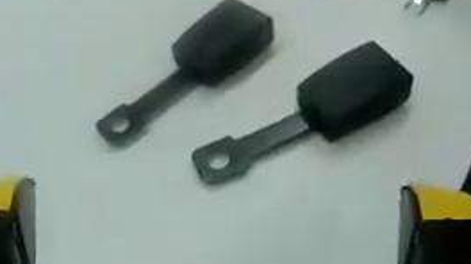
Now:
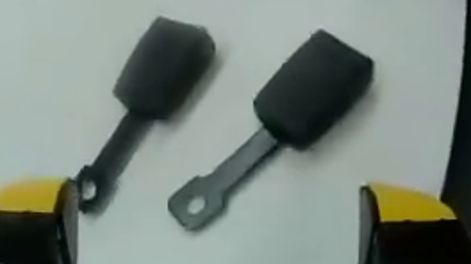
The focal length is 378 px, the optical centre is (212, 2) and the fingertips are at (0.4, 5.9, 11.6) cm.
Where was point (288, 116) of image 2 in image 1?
[328, 103]
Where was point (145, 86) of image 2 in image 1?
[201, 51]
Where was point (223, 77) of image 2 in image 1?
[273, 64]
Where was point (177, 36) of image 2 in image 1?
[242, 17]
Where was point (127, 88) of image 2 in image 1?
[185, 48]
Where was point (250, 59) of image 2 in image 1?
[301, 56]
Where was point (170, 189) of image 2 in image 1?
[198, 142]
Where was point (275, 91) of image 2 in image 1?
[320, 81]
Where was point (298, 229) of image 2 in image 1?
[313, 206]
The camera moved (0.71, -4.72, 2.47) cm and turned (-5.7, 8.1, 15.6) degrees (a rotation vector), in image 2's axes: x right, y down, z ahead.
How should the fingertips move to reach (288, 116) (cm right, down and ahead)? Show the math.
In image 1: (328, 103)
Lens distortion: small
Corrected for the turn = (328, 103) rotated by (5.7, -8.1, -15.6) degrees = (287, 35)
Parallax in y = 35 - 116 = -81 px
Pixels from centre = 35 - 2 = 33 px
Depth = (focal length * move down - pixels from centre * move ahead) / parallax = (378 * (-4.72) - 33 * 2.47) / (-81) = (-1784.16 - 81.51) / (-81) = -1865.67 / (-81) = 23.0 cm
Right of the camera ≈ 4.9 cm
Down from the camera ≈ 7.3 cm
Offset = (right, down, depth) - fingertips = (4.9, 7.3, 23.0) - (0.4, 5.9, 11.6) = (4.5, 1.4, 11.4) cm
Between the fingers? no
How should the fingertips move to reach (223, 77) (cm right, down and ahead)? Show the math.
In image 1: (273, 64)
Lens distortion: small
Corrected for the turn = (273, 64) rotated by (5.7, -8.1, -15.6) degrees = (228, 15)
Parallax in y = 15 - 77 = -62 px
Pixels from centre = 15 - 2 = 13 px
Depth = (focal length * move down - pixels from centre * move ahead) / parallax = (378 * (-4.72) - 13 * 2.47) / (-62) = (-1784.16 - 32.11) / (-62) = -1816.27 / (-62) = 29.3 cm
Right of the camera = (x - centre x) * depth / focal length = (223 - 212) * 29.3 / 378 = 0.9 cm
Down from the camera = (y - centre y) * depth / focal length = (77 - 2) * 29.3 / 378 = 5.8 cm
Offset = (right, down, depth) - fingertips = (0.9, 5.8, 29.3) - (0.4, 5.9, 11.6) = (0.5, -0.1, 17.7) cm
Between the fingers? no
